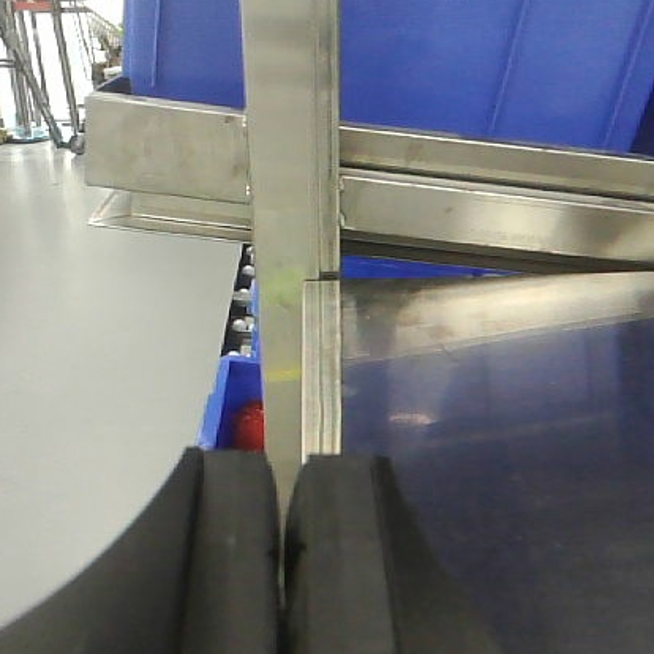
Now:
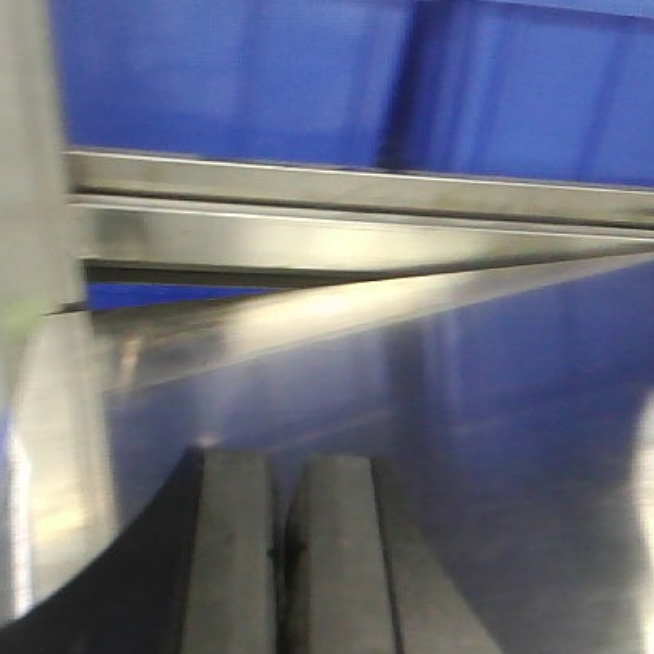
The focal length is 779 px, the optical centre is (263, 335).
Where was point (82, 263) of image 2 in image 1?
[340, 234]
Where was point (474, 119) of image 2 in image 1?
out of view
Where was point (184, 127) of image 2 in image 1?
[438, 107]
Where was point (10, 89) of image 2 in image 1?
[301, 65]
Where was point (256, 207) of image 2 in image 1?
[514, 188]
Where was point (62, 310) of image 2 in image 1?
[321, 277]
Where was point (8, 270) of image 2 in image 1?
[277, 235]
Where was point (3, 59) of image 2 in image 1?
[300, 36]
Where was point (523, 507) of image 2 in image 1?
out of view
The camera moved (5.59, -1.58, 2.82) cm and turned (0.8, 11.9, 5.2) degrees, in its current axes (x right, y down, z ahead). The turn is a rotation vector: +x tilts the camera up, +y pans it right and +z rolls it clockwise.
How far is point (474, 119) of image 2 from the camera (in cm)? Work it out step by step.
Same point in image 1: out of view, so can't triangulate
Depth by eye ≈ 62.8 cm
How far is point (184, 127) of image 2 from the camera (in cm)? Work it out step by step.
Same point in image 1: (438, 107)
Lens distortion: small
Without the rotation = (438, 107) rotated by (-0.8, -11.9, -5.2) degrees = (253, 116)
Disparity in x = 253 − 184 = 69 px
Pixels from centre = 253 − 263 = -10 px
Depth = (focal length × move right − pixels from centre × move ahead) ÷ disparity = (779 × 5.59 − (-10) × 2.82) ÷ 69 = (4354.61 − (-28.2)) ÷ 69 = 4382.81 ÷ 69 = 63.5 cm
